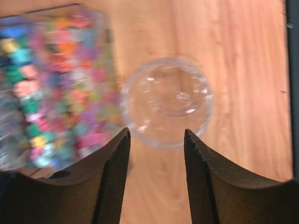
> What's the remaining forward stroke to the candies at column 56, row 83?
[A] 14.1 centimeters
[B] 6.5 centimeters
[A]
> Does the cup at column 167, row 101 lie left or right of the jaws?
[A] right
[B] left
[A]
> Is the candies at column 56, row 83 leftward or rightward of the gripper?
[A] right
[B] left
[B]
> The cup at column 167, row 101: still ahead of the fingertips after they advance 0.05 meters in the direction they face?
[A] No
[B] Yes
[B]
